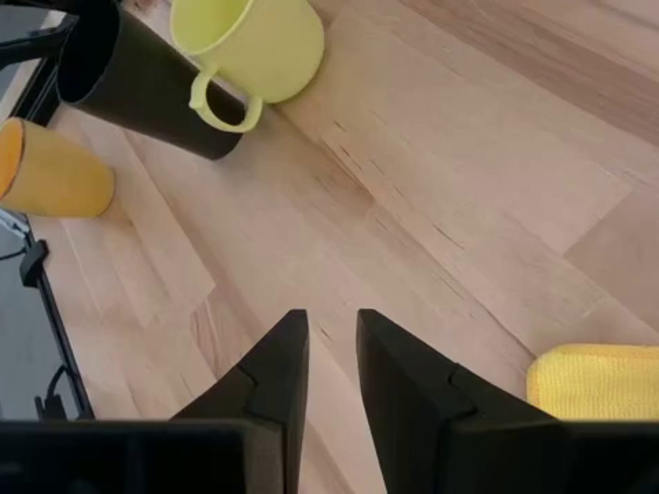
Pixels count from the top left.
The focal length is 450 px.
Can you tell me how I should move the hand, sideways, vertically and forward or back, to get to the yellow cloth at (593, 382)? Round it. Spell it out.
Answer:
right: thirteen centimetres, then down: eight centimetres, then forward: eight centimetres
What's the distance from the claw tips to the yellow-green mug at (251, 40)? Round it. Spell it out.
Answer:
twenty-four centimetres
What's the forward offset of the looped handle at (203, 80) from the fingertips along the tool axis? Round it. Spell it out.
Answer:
twenty-three centimetres
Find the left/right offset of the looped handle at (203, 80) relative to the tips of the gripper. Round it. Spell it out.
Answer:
left: seven centimetres
